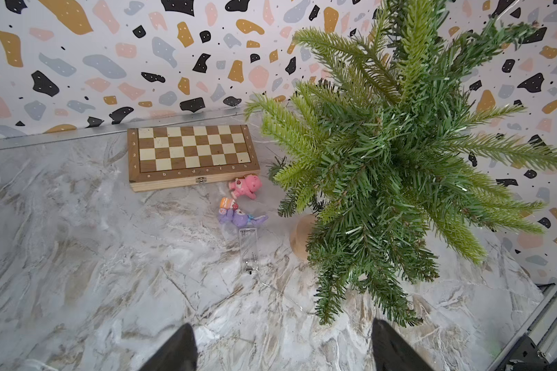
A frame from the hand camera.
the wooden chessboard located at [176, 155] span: 233 millimeters.
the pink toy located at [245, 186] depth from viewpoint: 470 millimeters.
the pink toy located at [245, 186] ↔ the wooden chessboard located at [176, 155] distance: 143 millimeters.
